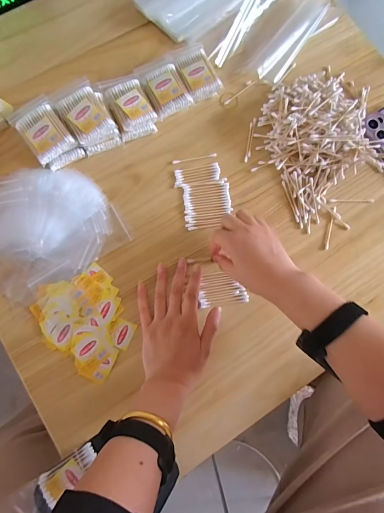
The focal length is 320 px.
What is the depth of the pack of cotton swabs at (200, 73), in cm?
52.3
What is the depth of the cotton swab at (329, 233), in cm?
50.7
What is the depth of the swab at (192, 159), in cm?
52.0
